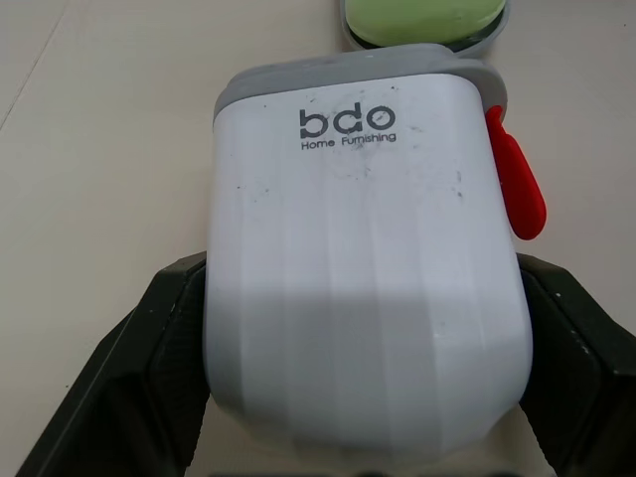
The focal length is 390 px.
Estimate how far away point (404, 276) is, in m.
0.065
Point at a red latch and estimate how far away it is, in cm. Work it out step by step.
Pixel: (517, 183)
Edge pixels: (496, 105), (534, 238)
Size in the image = √((534 - 496)² + (238 - 105)²) = 138 px
Physical size ≈ 3.3 cm
Distance from the camera = focal length · physical size / size in the image = 390 · 3.3 / 138 = 9.3 cm
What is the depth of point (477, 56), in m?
0.144
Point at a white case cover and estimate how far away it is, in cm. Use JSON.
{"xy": [363, 249], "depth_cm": 6.7}
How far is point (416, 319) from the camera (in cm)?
6.3
